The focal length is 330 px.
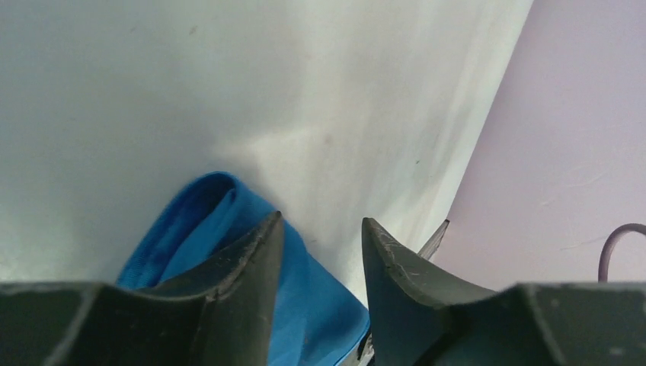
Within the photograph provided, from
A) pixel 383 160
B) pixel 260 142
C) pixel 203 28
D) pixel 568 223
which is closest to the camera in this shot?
pixel 203 28

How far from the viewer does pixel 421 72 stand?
0.261m

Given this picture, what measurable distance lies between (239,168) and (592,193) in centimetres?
72.3

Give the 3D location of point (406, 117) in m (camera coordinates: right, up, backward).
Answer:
(0.069, 0.057, -0.276)

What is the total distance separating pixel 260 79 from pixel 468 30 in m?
0.275

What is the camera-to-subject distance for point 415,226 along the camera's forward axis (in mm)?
498

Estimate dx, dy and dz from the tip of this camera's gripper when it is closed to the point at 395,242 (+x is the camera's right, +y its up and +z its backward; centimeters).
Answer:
(2.5, -0.2, 4.1)

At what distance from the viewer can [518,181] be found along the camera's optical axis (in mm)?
684

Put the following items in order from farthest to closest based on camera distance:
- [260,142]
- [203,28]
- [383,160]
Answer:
[383,160] > [260,142] > [203,28]

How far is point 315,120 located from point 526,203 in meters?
0.682

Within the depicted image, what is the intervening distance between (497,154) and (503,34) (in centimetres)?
30.4

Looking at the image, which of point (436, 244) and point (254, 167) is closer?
point (254, 167)

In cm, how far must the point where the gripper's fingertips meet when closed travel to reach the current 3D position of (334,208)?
8.4

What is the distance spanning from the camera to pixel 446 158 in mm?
480

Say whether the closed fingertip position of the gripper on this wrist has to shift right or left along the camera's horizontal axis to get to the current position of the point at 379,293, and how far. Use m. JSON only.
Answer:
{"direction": "right", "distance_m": 0.018}

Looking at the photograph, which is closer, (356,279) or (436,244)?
(356,279)

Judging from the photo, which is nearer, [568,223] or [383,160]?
[383,160]

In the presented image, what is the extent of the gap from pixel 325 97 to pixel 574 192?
0.674m

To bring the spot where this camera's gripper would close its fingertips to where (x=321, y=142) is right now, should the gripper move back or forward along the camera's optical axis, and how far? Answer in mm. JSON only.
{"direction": "forward", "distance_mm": 33}

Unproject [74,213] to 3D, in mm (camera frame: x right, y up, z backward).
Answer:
(-70, -8, -91)

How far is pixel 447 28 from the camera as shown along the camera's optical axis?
269 millimetres

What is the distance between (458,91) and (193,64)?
1.133 ft

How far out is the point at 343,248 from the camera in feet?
0.924

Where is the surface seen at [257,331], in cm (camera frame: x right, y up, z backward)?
(-1.9, -4.0, -9.0)

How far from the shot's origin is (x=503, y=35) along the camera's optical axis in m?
0.454

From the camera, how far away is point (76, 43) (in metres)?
0.076

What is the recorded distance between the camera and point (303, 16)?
13.1 cm
